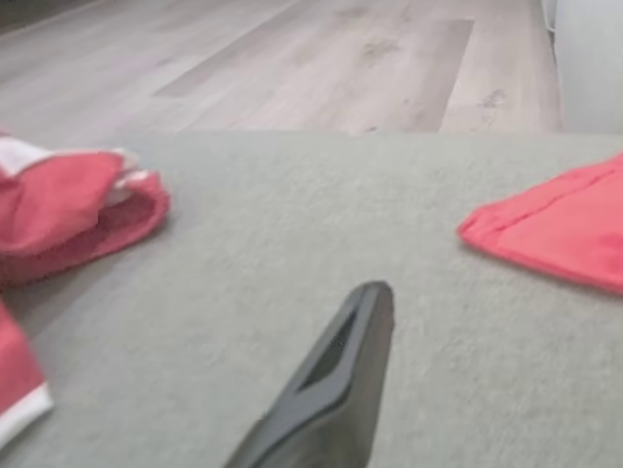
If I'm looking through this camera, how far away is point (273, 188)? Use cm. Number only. 36.2
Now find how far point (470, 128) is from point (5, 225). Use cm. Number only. 120.7
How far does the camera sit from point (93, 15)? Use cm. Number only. 258.9
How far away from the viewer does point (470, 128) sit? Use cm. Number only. 137.8
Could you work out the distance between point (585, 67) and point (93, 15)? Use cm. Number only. 214.0
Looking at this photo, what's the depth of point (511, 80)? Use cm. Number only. 164.0
